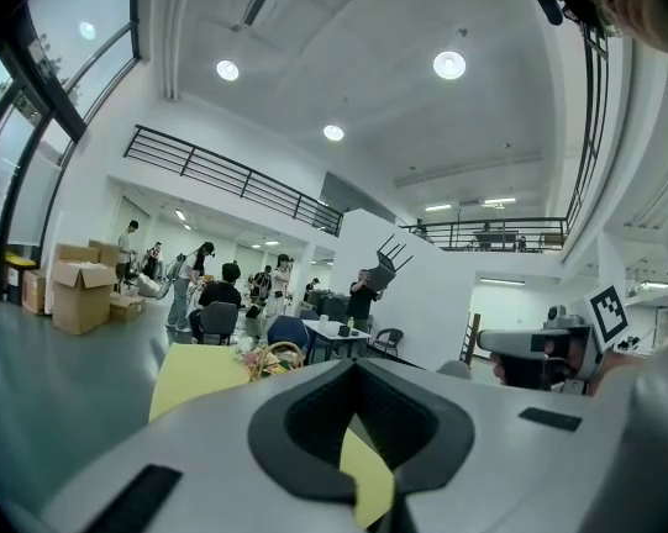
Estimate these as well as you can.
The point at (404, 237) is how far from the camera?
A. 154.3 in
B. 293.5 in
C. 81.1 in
A
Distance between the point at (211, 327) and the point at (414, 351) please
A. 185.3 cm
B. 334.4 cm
B
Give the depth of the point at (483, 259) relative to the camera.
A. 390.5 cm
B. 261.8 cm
A
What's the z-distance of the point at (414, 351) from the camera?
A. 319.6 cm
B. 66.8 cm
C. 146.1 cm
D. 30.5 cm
A
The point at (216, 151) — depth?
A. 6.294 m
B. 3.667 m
B
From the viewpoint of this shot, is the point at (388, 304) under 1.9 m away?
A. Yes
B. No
B
